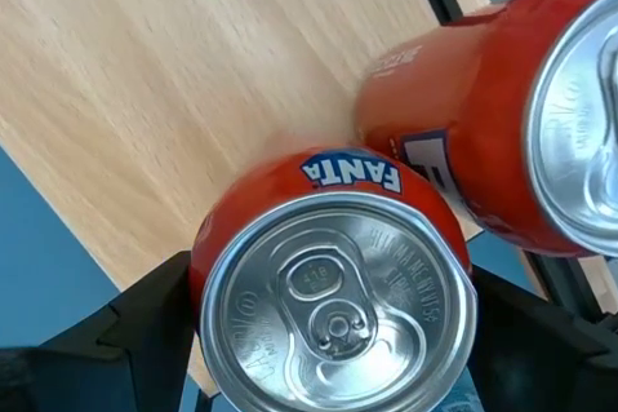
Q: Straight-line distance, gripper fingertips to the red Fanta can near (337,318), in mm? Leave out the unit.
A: 28
